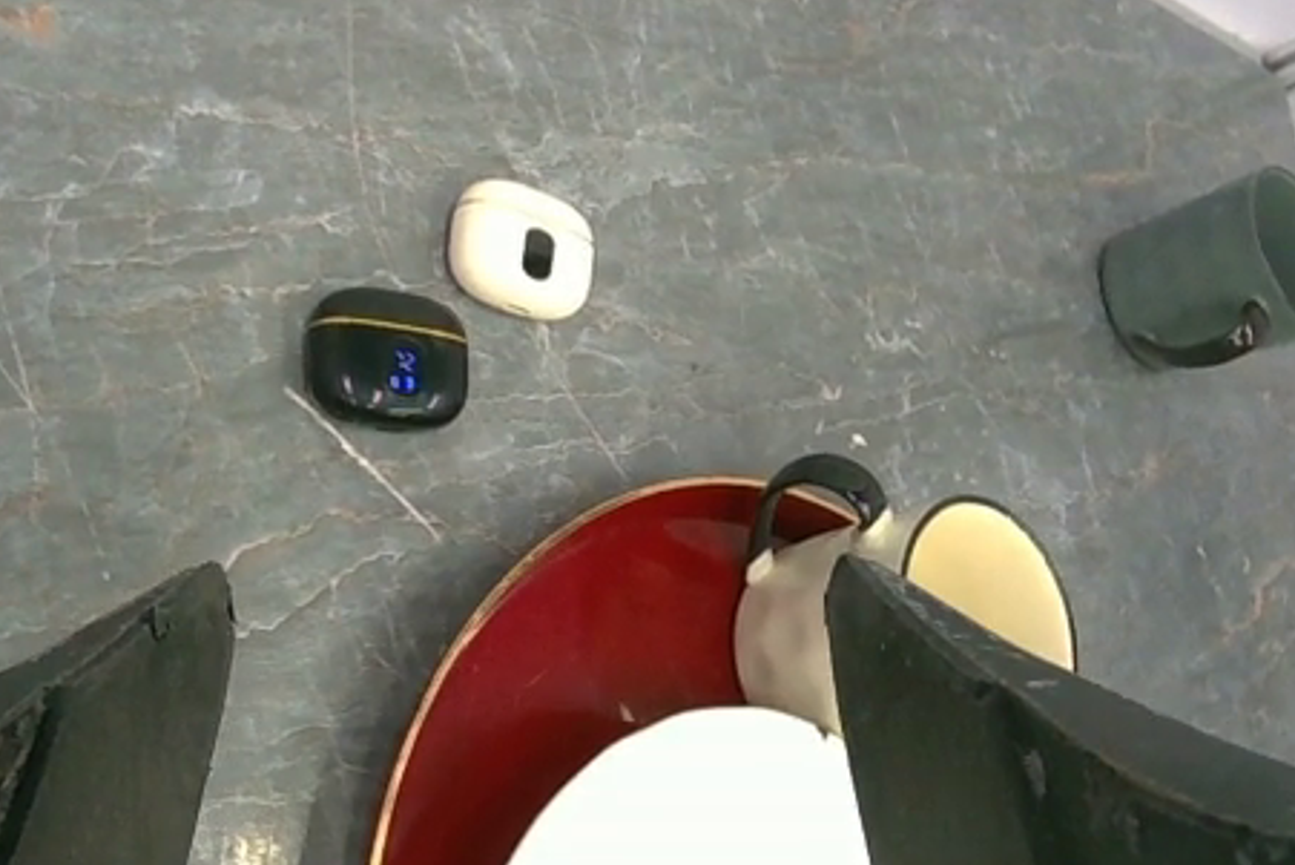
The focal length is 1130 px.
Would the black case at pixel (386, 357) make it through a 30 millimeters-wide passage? Nope
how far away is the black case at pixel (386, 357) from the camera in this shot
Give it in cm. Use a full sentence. From the lens, the black case at pixel (386, 357) is about 34.7 centimeters away.
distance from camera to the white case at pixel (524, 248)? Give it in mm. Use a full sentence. The depth of the white case at pixel (524, 248) is 384 millimeters.
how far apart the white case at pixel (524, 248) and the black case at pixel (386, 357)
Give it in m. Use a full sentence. The estimated distance from the black case at pixel (386, 357) to the white case at pixel (524, 248) is 0.069 meters.
